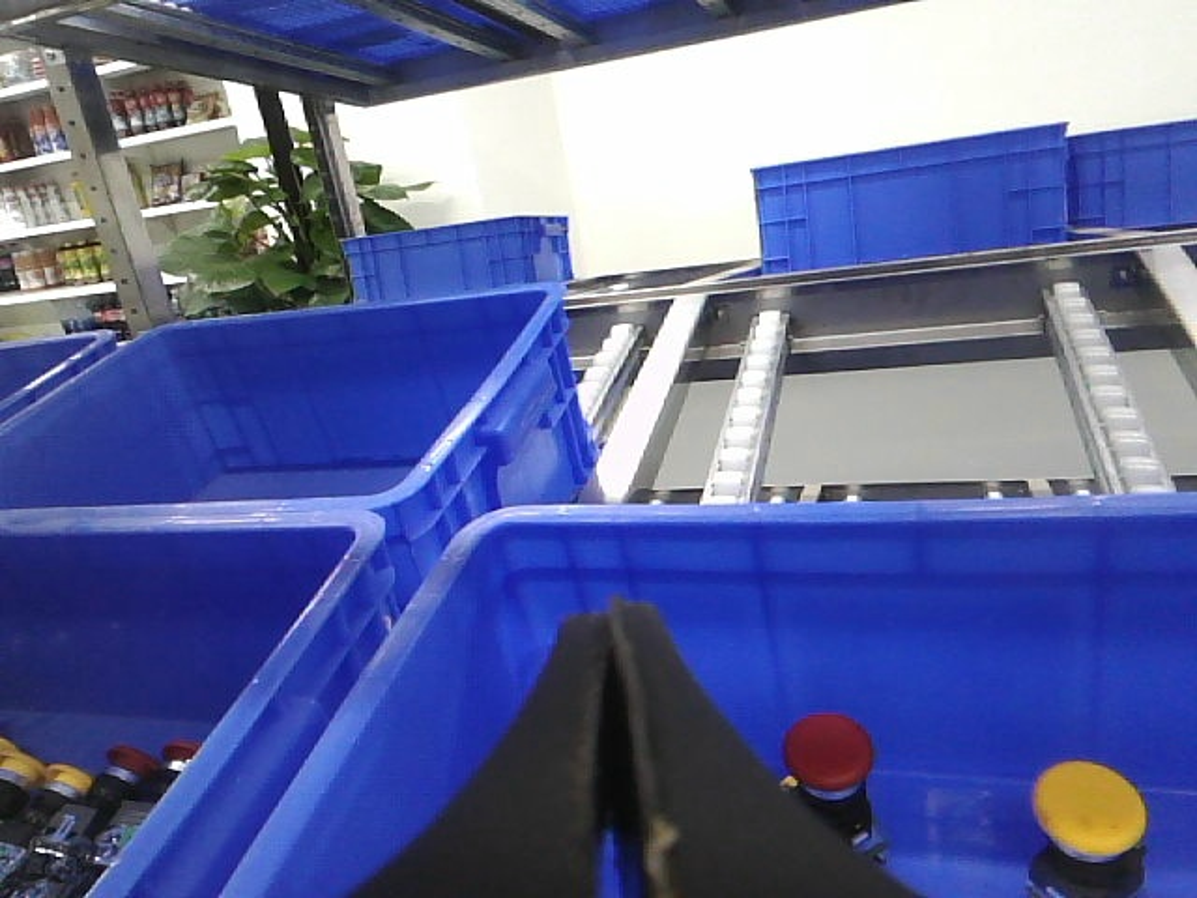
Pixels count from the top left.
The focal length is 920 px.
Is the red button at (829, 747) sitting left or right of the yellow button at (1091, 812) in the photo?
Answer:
left
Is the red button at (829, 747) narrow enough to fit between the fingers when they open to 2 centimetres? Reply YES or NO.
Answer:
NO
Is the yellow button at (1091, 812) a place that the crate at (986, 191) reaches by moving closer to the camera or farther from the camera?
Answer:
closer
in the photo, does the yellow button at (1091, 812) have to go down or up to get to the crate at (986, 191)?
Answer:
up
